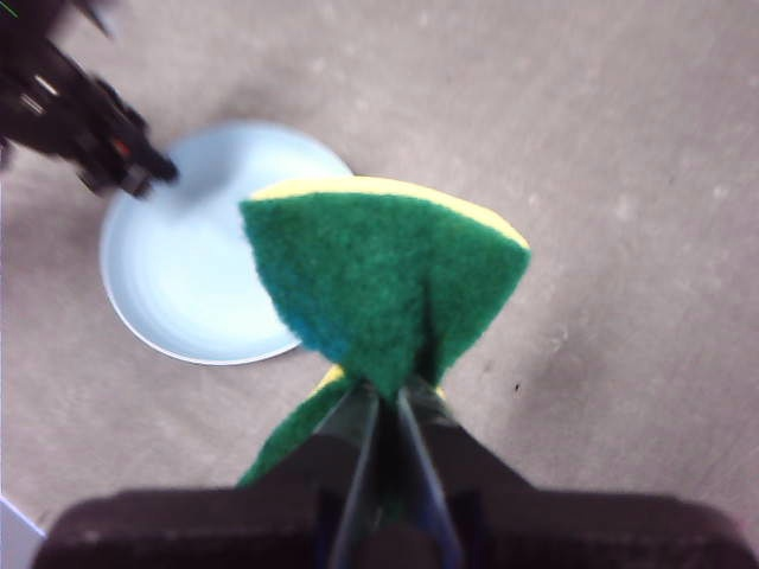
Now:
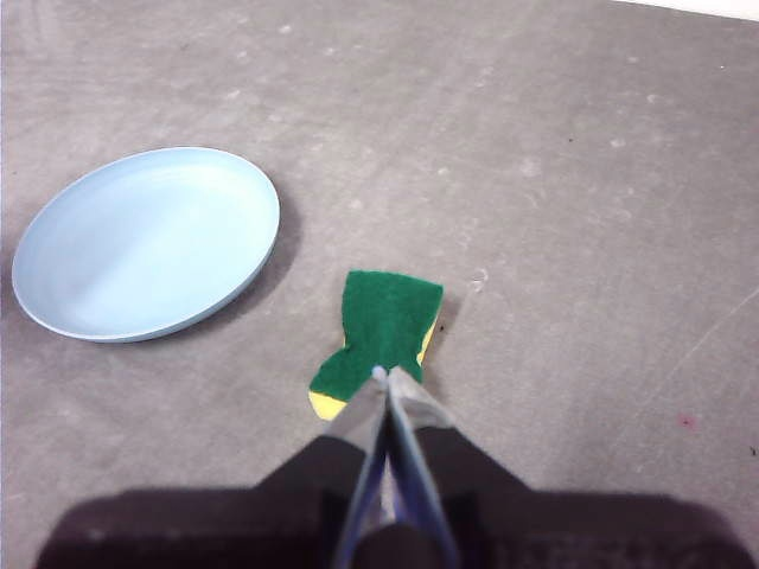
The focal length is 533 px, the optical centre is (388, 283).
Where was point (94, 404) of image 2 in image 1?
[187, 418]
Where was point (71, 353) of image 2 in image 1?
[164, 361]
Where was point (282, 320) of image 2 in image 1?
hidden
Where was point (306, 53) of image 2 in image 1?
[397, 20]
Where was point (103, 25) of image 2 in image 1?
out of view
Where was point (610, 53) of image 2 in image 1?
[729, 70]
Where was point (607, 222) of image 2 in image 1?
[696, 290]
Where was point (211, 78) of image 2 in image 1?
[295, 41]
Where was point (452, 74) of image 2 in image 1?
[555, 72]
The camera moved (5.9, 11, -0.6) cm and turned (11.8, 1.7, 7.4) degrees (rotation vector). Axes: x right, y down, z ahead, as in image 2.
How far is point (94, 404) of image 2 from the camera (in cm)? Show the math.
Match in image 1: (187, 418)
Lens distortion: small
Corrected for the turn = (187, 418) rotated by (-11.8, -1.7, -7.4) degrees = (179, 575)
Parallax in y = 575 - 404 = 171 px
Pixels from centre = 575 - 283 = 292 px
Depth = (focal length * move down - pixels from centre * move ahead) / parallax = (533 * 11 - 292 * (-0.6)) / 171 = (5863 - (-175.2)) / 171 = 6038.2 / 171 = 35.3 cm
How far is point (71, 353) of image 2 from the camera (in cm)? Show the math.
Match in image 1: (164, 361)
Lens distortion: small
Corrected for the turn = (164, 361) rotated by (-11.8, -1.7, -7.4) degrees = (151, 512)
Parallax in y = 512 - 353 = 159 px
Pixels from centre = 512 - 283 = 229 px
Depth = (focal length * move down - pixels from centre * move ahead) / parallax = (533 * 11 - 229 * (-0.6)) / 159 = (5863 - (-137.4)) / 159 = 6000.4 / 159 = 37.7 cm
